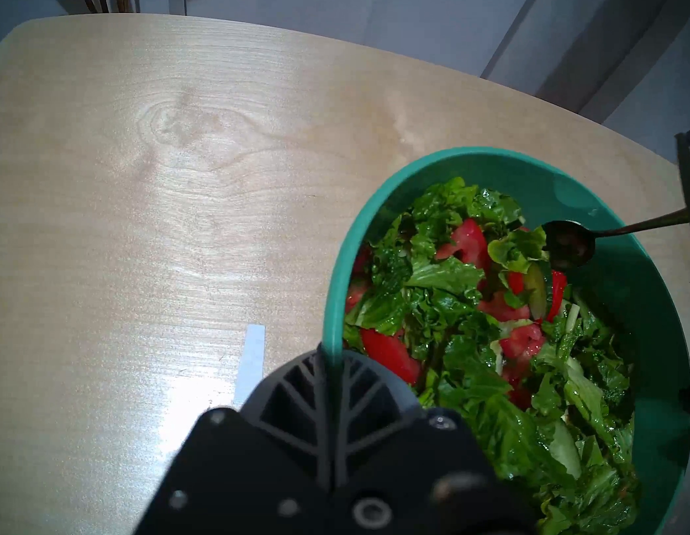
Range to point (450, 298)? Measure in centimetres. Leave out the unit. -> 14.9
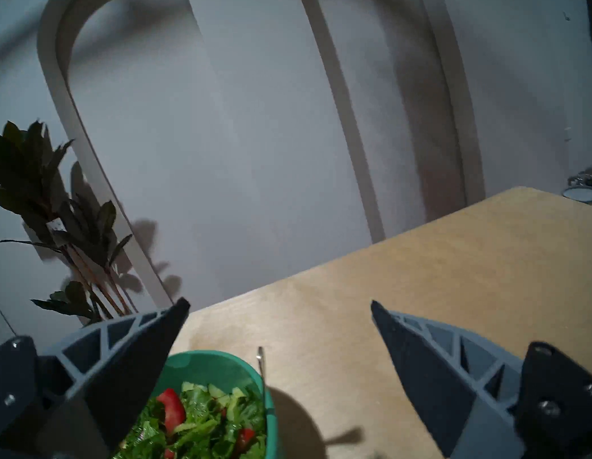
Range to point (157, 114)? Measure in centimetres. Leave out the unit. -> 137.9
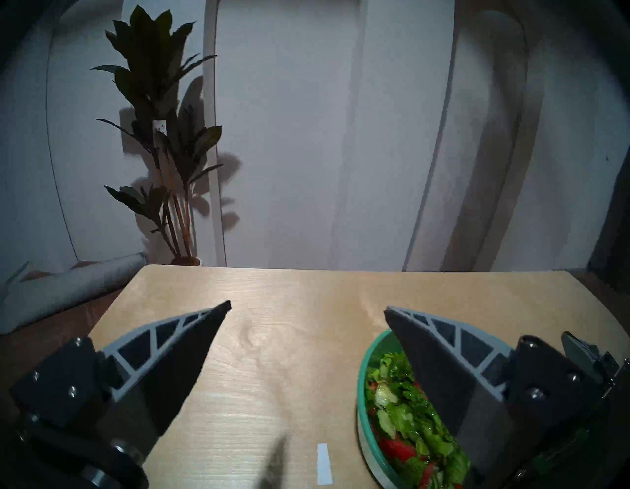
Range to point (277, 413)? Measure in centimetres. Leave out the unit. -> 26.3
